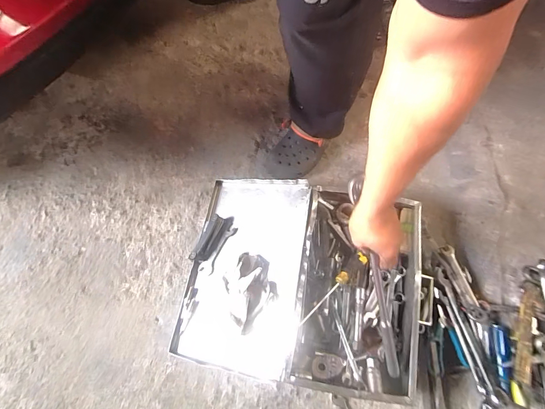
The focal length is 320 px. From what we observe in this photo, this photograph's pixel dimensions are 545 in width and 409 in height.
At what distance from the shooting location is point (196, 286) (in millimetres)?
723

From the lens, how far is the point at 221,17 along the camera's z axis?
102.8cm

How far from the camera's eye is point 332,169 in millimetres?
842

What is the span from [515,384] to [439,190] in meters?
0.433

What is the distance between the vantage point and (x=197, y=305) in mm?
695

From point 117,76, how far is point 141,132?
0.668ft

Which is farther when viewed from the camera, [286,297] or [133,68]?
[133,68]

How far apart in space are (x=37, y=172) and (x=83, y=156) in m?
0.123

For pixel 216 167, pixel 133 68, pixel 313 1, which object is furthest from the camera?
pixel 133 68

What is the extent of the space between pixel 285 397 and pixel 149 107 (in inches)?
31.69

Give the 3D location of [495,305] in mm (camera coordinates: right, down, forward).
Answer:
(485, 221, 708)

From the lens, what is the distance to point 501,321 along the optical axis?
69.6cm

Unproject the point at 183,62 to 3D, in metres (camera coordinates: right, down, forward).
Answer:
(-0.264, -0.424, 0.967)

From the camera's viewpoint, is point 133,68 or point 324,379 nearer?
point 324,379

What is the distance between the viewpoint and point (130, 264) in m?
0.775

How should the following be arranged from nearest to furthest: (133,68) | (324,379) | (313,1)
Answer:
1. (313,1)
2. (324,379)
3. (133,68)

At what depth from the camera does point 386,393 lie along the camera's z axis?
24.13 inches

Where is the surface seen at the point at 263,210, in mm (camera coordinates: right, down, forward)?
(-20, 14, 737)

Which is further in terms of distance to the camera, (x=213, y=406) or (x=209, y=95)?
(x=209, y=95)

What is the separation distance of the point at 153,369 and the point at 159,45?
0.894 m

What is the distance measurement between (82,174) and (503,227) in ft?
3.411

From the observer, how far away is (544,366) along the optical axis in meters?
0.626

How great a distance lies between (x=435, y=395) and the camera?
679 millimetres
